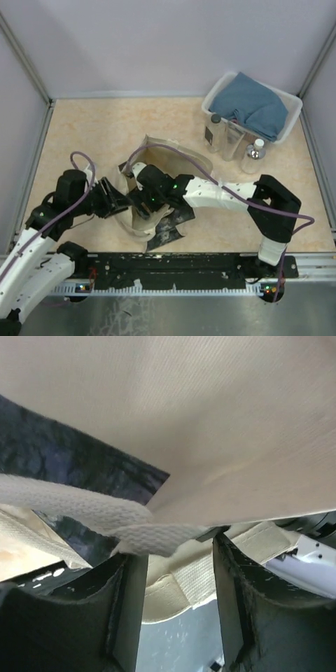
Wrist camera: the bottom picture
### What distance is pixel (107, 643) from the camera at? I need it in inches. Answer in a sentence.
I'd estimate 2.9 inches.

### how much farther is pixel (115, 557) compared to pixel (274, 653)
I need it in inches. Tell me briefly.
by 2.0 inches

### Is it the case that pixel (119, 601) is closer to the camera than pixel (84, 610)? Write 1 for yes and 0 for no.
0

